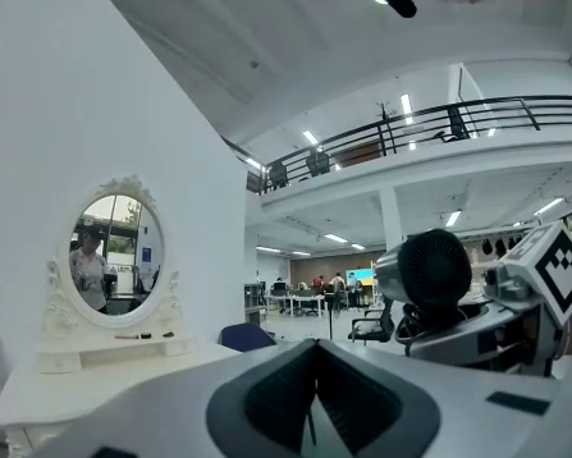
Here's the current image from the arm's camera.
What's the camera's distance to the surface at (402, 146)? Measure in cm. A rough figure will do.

256 cm or so.

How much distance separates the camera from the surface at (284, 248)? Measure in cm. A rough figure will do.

Around 511 cm.

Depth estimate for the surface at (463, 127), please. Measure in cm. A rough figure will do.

The depth is 190 cm.

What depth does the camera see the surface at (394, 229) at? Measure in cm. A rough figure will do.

It's about 220 cm away.

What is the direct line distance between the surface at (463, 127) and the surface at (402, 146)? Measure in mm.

Looks like 969 mm.

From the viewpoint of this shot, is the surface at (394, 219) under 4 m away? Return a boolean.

true

